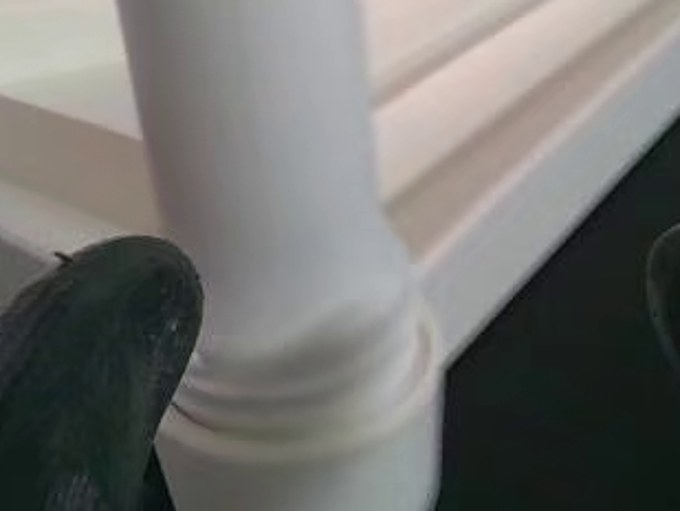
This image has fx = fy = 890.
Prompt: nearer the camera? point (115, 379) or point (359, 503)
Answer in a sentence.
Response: Measured from the camera, the closer of point (115, 379) and point (359, 503) is point (115, 379).

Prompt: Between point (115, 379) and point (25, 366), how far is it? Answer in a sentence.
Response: The segment joining point (25, 366) and point (115, 379) has a length of 1.0 cm.

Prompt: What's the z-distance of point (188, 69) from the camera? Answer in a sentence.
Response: Point (188, 69) appears at a camera distance of 12.8 cm.

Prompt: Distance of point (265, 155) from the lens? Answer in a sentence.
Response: From the viewpoint of this photo, point (265, 155) is 13.4 cm away.

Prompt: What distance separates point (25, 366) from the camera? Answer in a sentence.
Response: The estimated depth of point (25, 366) from the camera is 7.0 cm.

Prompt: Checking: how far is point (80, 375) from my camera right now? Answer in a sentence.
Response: Seen from the camera, point (80, 375) lies at a depth of 7.3 cm.

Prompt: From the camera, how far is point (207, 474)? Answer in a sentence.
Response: Point (207, 474) appears at a camera distance of 15.4 cm.

